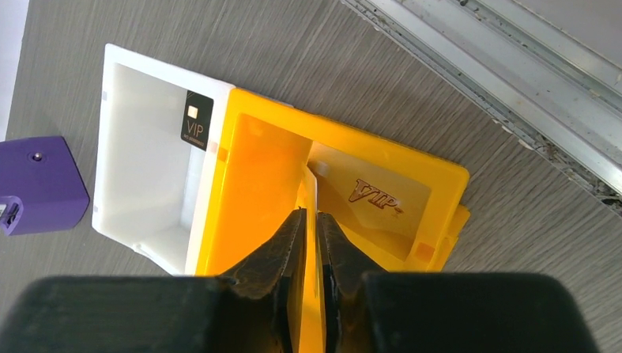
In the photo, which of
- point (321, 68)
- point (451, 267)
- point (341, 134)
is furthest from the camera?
point (321, 68)

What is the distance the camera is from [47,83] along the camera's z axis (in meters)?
0.459

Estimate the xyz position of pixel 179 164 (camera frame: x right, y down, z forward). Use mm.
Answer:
(-117, -11, 306)

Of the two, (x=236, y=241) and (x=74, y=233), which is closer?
(x=236, y=241)

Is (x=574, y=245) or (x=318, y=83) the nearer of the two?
(x=574, y=245)

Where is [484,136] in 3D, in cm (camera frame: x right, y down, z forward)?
(9.5, -2.2, 18.6)

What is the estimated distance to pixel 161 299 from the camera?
0.106ft

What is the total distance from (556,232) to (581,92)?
89mm

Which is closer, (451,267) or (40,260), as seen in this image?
(451,267)

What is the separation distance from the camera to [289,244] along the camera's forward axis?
10.1cm

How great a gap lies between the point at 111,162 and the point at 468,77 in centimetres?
25.3

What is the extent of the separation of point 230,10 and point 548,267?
27.9cm

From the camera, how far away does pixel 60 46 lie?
427 millimetres

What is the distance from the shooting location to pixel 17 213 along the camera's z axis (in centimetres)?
39.3

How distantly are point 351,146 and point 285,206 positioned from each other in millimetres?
110

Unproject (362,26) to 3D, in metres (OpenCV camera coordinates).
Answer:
(0.033, -0.095, 0.216)

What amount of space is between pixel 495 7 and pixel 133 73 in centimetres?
24.7

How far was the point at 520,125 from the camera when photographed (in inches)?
7.34

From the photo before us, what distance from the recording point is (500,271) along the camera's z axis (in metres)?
0.189

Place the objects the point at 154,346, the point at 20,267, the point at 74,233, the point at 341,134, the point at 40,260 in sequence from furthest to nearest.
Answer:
the point at 20,267
the point at 40,260
the point at 74,233
the point at 341,134
the point at 154,346

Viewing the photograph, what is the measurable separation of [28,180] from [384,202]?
420 millimetres

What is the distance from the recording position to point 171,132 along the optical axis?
0.943 ft

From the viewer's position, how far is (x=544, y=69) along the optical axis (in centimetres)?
20.7
